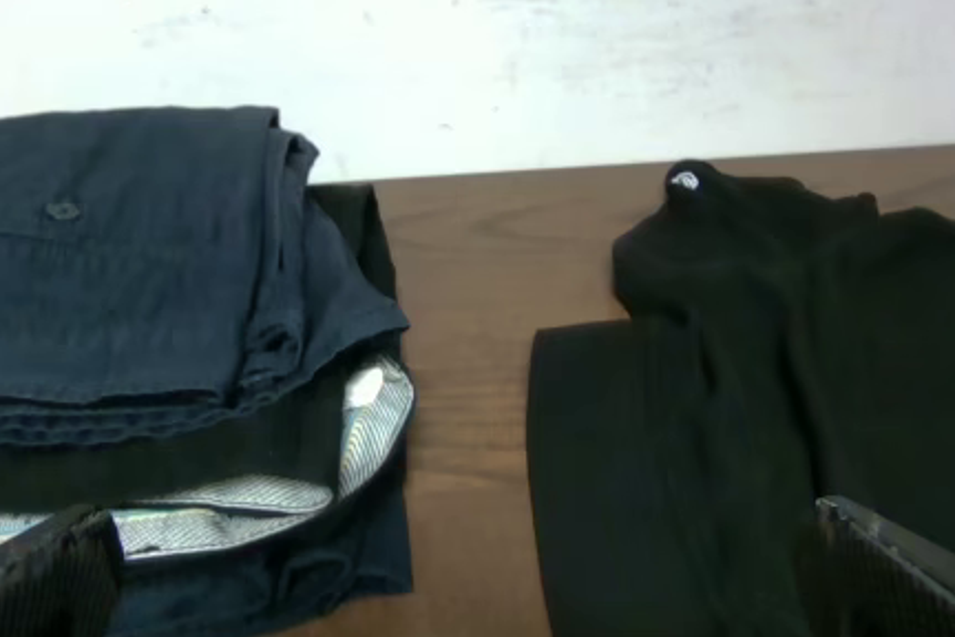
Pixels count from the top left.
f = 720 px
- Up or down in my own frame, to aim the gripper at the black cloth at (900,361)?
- The gripper should go down.
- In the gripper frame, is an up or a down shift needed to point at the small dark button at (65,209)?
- Move down.
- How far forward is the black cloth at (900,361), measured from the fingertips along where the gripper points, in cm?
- Approx. 24.5 centimetres.
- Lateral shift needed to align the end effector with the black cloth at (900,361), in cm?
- Probably 22.8 centimetres right.
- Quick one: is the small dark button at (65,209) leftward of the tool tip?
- yes
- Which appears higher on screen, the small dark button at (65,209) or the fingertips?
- The small dark button at (65,209) is higher in the photo.
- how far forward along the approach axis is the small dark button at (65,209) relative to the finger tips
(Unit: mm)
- 232 millimetres forward.
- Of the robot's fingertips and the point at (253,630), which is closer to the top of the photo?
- The robot's fingertips are closer to the top edge than the point at (253,630).
